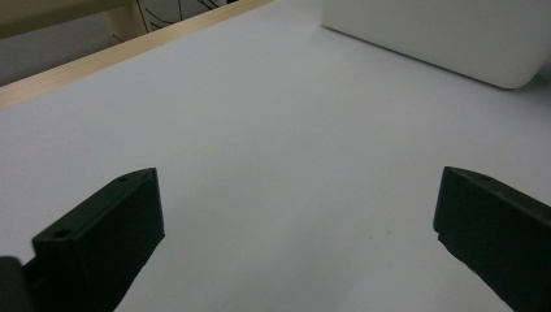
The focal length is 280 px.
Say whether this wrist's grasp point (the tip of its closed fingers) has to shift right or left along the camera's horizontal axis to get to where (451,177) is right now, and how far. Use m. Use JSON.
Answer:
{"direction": "right", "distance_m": 0.046}

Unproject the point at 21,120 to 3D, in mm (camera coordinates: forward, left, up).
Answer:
(270, 245, 35)

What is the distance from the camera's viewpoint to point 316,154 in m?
0.244

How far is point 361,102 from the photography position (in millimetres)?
296

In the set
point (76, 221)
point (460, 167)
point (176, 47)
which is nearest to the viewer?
point (76, 221)

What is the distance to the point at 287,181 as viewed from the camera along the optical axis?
0.223 m

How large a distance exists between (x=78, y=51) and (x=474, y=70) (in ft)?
6.961

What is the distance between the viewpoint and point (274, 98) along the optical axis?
299mm

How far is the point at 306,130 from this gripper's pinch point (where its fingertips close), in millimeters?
155

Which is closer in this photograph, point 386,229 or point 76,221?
point 76,221

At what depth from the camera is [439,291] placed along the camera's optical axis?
16.7 centimetres

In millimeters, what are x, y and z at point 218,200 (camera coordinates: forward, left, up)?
(210, 42, -33)

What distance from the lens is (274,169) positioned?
0.758 ft

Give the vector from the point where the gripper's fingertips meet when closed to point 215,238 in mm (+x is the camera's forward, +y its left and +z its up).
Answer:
(75, 50, -48)

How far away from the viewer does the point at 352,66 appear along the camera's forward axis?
0.343 metres

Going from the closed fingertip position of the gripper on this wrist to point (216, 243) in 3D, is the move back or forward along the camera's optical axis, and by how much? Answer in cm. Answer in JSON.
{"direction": "forward", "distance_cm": 7.3}

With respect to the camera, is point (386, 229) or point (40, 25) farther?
point (40, 25)

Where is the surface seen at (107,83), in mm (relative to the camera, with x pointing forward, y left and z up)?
(315, 189, 82)

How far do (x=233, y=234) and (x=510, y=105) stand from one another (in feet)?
1.005

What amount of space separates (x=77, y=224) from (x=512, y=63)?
37.0 centimetres

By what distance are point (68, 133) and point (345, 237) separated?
0.259 meters

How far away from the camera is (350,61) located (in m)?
0.351

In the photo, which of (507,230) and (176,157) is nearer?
(507,230)

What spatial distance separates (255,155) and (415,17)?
244 mm

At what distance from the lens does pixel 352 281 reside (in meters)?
0.170

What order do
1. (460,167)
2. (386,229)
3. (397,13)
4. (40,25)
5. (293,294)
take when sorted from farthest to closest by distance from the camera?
1. (40,25)
2. (397,13)
3. (460,167)
4. (386,229)
5. (293,294)

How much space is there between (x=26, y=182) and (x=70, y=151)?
39mm
